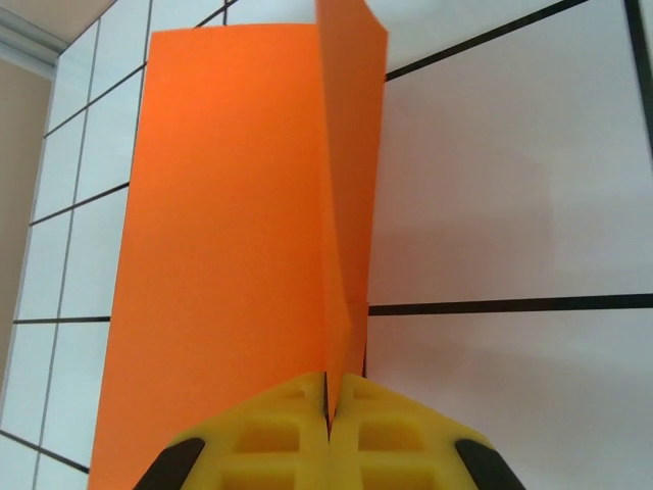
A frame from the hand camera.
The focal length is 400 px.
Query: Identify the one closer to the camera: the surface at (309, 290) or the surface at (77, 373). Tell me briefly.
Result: The surface at (309, 290), by the look of it.
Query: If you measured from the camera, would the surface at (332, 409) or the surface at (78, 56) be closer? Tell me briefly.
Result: The surface at (332, 409), I think.
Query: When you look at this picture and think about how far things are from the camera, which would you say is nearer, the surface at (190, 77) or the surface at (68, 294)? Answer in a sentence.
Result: The surface at (190, 77) is nearer.
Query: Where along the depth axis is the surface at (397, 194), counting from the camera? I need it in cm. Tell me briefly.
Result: Roughly 16.2 centimetres from the viewpoint.
